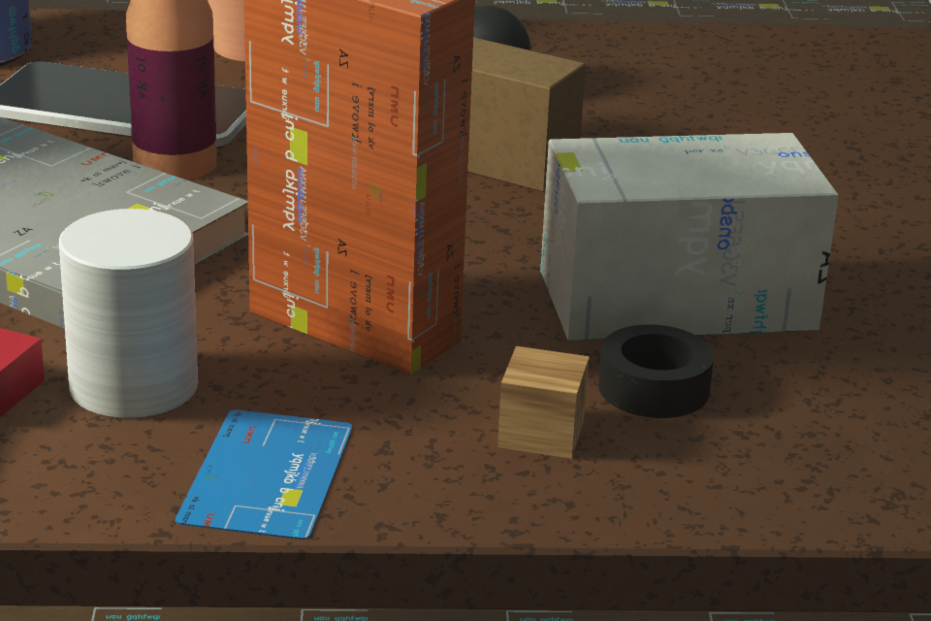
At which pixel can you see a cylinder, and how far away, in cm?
[129,312], 79.9 cm

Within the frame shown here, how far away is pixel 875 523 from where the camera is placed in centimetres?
77.6

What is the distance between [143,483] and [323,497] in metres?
0.07

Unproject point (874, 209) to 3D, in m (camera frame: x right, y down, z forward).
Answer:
(0.218, -0.054, 1.036)

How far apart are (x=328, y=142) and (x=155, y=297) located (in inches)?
4.08

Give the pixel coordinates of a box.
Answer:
(686, 234)

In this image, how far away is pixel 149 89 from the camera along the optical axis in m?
1.01

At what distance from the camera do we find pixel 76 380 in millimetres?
826

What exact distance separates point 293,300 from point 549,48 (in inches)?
15.65

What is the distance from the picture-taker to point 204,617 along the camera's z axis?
1733 millimetres

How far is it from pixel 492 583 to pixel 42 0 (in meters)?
2.52

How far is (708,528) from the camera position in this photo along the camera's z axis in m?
0.77

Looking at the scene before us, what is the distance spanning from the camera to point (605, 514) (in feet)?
2.54

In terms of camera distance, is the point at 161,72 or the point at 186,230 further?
the point at 161,72

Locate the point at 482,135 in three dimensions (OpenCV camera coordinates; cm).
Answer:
(0.9, -9.4, 104.2)

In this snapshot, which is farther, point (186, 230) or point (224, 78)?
point (224, 78)

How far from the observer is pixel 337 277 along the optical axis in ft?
2.84

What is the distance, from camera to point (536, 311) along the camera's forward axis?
0.92 m

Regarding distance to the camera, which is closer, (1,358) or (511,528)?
(511,528)
